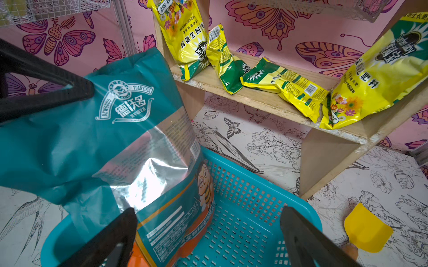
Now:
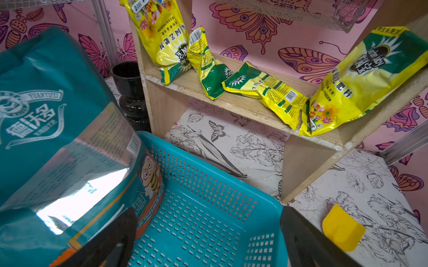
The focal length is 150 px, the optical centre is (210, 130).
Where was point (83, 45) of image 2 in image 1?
[108, 49]
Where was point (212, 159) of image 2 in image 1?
[228, 155]
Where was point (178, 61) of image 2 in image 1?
[198, 58]
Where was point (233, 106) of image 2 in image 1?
[252, 100]
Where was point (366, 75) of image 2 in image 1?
[394, 63]
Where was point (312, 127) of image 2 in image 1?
[334, 120]
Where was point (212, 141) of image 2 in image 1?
[227, 137]
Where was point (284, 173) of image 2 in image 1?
[302, 170]
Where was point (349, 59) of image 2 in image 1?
[375, 49]
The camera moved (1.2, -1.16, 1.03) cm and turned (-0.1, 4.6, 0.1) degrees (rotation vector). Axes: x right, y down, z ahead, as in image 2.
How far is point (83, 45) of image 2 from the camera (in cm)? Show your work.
Same point in image 1: (108, 49)
Lens distortion: small, but non-square pixels can throw off triangulation
Depth: about 58.9 cm
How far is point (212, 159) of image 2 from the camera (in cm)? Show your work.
Same point in image 1: (228, 155)
Lens distortion: small
Without the rotation = (228, 155) rotated by (0.1, -4.6, -0.1) degrees = (216, 155)
Shift in x = 216 - 212 = 4 px, too small to triangulate
Depth: about 44.7 cm
